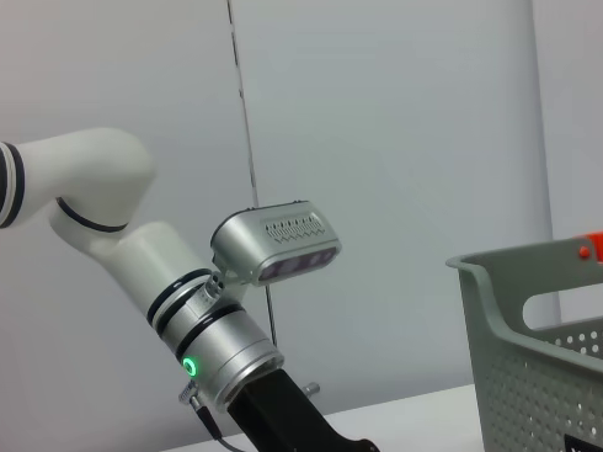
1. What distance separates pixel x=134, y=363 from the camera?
0.832 m
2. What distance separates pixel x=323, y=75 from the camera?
0.865 m
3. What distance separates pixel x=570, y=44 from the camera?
0.828 m
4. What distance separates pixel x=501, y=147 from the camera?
0.913 m
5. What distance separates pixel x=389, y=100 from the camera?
0.882 m
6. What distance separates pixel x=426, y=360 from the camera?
0.913 m
